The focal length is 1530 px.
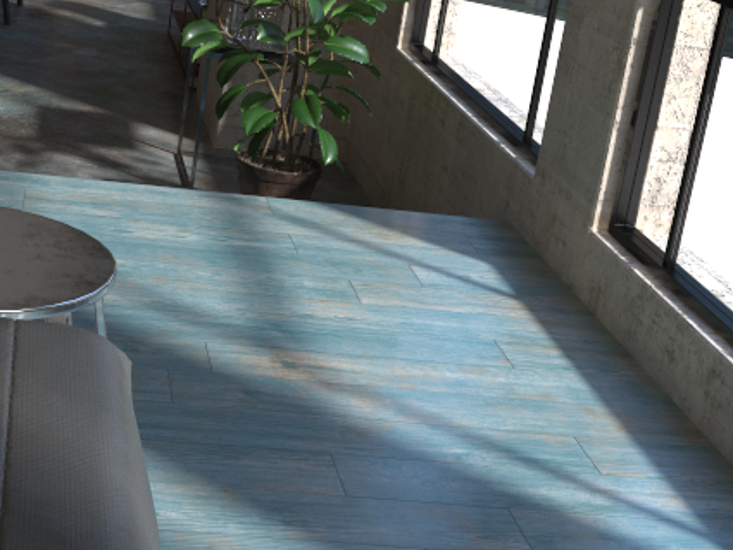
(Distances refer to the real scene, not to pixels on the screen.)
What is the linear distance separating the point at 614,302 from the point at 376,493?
118cm

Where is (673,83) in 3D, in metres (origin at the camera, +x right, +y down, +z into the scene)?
(0.71, -0.45, 3.61)

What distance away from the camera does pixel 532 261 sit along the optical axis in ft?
13.5

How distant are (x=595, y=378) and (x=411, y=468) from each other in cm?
72

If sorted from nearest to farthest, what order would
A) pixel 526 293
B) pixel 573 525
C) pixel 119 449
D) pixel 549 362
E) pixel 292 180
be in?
1. pixel 119 449
2. pixel 573 525
3. pixel 549 362
4. pixel 526 293
5. pixel 292 180

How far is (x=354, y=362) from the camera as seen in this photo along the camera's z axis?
321 cm

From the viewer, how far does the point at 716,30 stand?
3.39m

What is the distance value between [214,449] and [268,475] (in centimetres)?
12

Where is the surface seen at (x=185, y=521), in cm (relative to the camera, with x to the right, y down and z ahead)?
(-29, 39, 245)

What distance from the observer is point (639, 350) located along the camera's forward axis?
350 cm

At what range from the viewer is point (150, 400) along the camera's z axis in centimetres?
286

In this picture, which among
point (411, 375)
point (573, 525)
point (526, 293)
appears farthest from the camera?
point (526, 293)

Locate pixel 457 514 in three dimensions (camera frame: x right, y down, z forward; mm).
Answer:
(151, 403, 2643)

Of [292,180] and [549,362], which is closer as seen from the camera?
[549,362]

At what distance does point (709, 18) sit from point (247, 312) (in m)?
1.21

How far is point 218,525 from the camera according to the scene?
2.46 meters

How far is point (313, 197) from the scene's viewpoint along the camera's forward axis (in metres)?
6.01

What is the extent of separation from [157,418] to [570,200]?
156 centimetres

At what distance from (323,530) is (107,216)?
1590mm

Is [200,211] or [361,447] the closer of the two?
[361,447]

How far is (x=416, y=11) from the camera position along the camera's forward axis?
5.84m

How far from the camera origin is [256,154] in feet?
17.2

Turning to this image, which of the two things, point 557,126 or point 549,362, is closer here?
point 549,362
